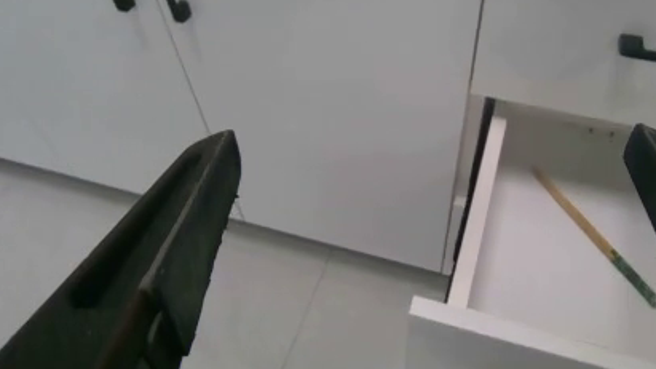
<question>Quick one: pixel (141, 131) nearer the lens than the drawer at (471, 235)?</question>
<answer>No</answer>
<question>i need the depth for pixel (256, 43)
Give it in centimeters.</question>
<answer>Its depth is about 65.6 cm.</answer>
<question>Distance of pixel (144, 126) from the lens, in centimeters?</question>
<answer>89.5 cm from the camera.</answer>
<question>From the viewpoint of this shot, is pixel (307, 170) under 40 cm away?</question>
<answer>No</answer>
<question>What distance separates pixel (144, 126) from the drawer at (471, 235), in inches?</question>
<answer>Straight line: 23.7 in.</answer>
